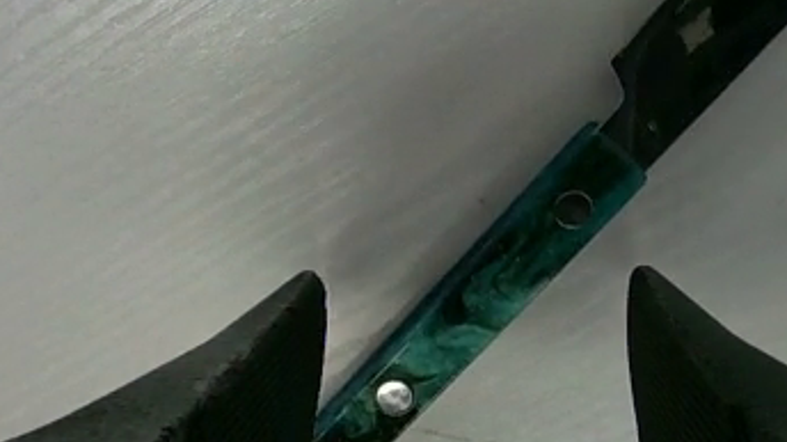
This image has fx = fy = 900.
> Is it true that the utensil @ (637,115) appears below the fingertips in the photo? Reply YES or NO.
NO
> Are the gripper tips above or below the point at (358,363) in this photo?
above
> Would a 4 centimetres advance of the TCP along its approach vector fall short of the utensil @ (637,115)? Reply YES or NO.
NO
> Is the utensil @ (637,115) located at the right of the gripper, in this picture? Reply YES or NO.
YES
